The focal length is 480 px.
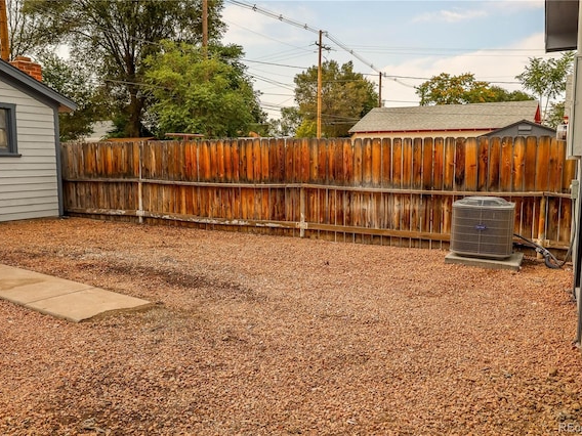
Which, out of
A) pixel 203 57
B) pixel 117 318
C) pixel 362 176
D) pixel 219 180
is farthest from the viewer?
pixel 203 57

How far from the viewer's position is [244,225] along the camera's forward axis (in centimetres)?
904

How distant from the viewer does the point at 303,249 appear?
7.46 meters

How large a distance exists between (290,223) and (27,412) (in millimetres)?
6150

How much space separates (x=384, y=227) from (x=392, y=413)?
5.23 m

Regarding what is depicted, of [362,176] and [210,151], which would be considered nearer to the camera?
[362,176]

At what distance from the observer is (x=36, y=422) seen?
96.5 inches

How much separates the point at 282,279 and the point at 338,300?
3.43ft

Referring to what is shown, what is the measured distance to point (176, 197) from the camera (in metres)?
9.83

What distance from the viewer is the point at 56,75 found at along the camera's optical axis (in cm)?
2650

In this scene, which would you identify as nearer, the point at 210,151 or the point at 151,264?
the point at 151,264

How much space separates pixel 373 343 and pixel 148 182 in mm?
7749

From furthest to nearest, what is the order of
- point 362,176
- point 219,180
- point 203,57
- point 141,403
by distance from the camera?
point 203,57, point 219,180, point 362,176, point 141,403

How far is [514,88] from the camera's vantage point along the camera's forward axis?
4395cm

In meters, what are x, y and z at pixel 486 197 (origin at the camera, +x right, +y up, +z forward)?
(2.69, 0.29, 6.51)

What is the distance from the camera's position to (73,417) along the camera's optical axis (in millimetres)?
2507

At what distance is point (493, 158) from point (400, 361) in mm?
4482

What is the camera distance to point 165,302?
4594 mm

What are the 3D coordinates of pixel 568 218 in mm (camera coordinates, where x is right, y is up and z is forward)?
(3658, -7, 6226)

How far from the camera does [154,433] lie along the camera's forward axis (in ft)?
7.74

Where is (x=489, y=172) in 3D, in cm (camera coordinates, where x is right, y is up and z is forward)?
(282, 65, 673)

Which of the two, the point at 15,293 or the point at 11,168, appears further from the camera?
the point at 11,168

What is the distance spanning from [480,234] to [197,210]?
5.63 metres
